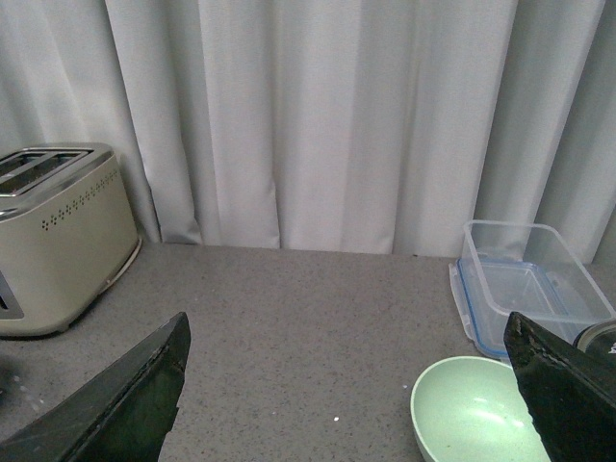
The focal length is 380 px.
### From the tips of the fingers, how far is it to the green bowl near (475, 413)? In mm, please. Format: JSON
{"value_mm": 357}

